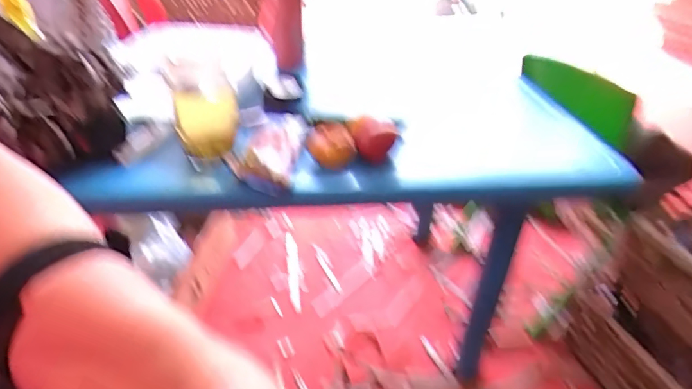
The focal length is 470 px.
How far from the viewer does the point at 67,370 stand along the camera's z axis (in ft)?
0.619

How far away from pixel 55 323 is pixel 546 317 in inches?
38.67

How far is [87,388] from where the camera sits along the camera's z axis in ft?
0.607

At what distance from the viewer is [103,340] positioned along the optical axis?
19.0cm

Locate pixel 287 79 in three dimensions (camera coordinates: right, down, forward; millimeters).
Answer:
(-92, -181, 732)

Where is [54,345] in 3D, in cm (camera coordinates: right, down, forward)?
(-12.0, 6.2, 19.1)

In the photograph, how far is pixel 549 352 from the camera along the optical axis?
945mm

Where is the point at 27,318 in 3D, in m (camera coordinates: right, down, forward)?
(-0.134, 0.052, 0.196)

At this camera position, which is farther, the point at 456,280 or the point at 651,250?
the point at 456,280

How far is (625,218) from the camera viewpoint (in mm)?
923

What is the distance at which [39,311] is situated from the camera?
0.197 meters

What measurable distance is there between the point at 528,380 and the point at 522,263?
1.000 feet

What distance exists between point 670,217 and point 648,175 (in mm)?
111

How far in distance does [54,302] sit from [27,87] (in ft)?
1.376

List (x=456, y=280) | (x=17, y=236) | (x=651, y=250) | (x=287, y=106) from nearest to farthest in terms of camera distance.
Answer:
(x=17, y=236)
(x=287, y=106)
(x=651, y=250)
(x=456, y=280)

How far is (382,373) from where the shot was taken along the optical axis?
0.895m

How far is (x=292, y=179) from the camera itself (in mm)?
560

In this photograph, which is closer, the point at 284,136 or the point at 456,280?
the point at 284,136

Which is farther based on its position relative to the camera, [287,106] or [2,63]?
[287,106]

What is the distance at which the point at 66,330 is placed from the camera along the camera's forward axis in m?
0.193

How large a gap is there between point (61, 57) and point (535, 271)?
1.030m

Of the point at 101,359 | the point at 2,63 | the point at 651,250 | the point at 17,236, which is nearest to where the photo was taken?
the point at 101,359

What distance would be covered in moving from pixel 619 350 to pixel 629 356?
0.72 inches
